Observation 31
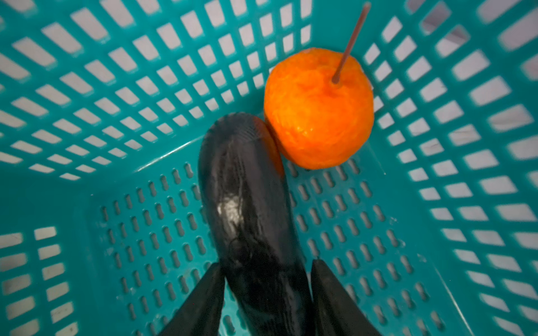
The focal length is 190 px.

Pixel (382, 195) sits 12 cm from the camera.
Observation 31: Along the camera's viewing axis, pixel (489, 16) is 7 cm out.
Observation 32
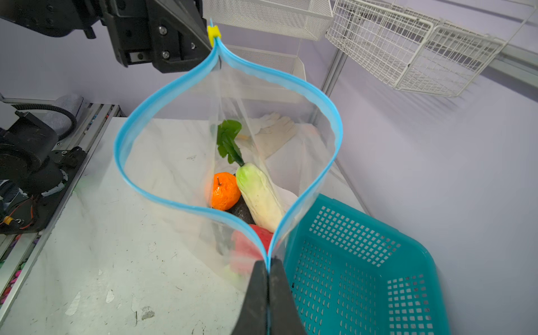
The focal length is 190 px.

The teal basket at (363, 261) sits 42 cm from the camera.
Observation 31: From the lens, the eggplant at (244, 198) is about 8 cm away.
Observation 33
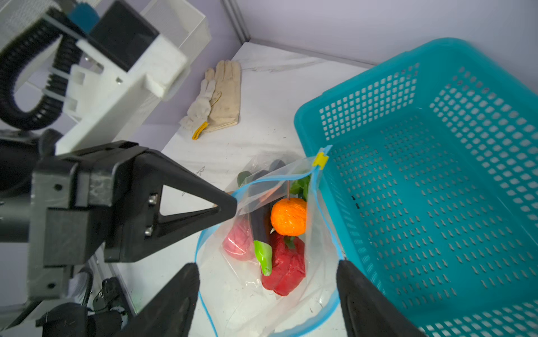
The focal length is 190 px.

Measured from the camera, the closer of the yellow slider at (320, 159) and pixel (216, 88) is the yellow slider at (320, 159).
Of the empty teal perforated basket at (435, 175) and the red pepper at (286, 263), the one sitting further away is the empty teal perforated basket.
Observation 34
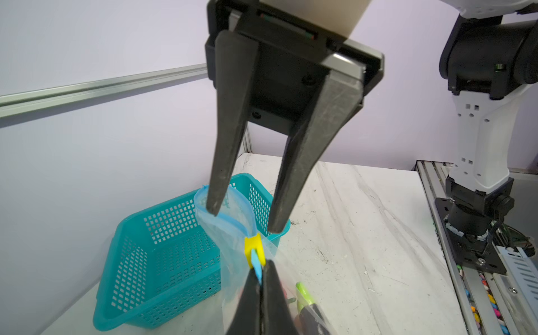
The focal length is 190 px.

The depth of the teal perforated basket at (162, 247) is 51 cm.
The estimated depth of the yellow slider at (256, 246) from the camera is 9 cm.
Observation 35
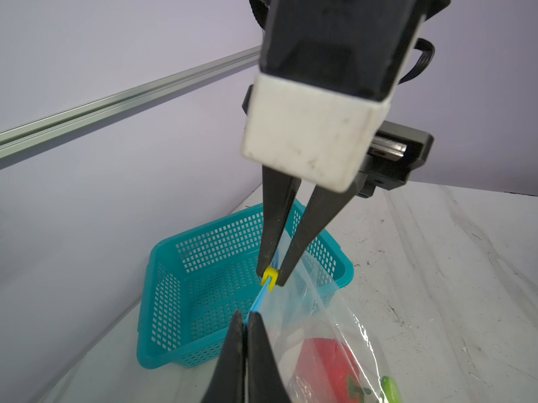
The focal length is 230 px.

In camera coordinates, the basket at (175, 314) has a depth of 44 cm.
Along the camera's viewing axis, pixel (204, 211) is 66 cm out.
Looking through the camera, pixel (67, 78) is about 35 cm away.
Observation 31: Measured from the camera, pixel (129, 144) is 11 cm away.
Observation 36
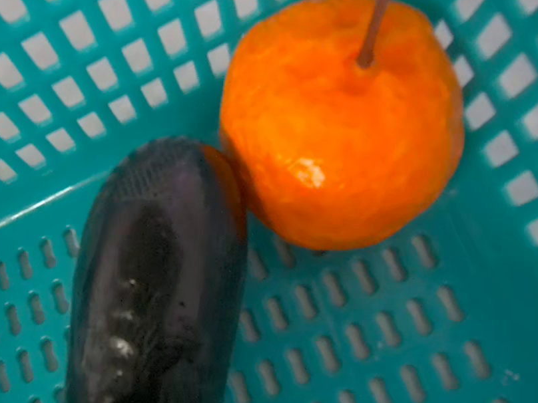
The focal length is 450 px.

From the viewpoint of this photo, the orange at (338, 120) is 10 cm away.
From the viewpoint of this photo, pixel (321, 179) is 11 cm away.
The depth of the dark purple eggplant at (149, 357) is 9 cm.
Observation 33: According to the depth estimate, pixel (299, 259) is 25 cm from the camera.
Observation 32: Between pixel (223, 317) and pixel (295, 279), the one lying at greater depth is pixel (295, 279).
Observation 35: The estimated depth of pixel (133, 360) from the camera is 41 cm.
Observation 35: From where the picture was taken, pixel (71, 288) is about 42 cm away.
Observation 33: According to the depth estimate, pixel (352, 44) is 44 cm from the camera.
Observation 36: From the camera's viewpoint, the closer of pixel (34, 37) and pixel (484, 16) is pixel (34, 37).
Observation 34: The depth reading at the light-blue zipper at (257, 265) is 9 cm.
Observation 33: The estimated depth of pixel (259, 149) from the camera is 45 cm.
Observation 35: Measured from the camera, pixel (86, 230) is 42 cm away.
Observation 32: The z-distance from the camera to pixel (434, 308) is 30 cm.
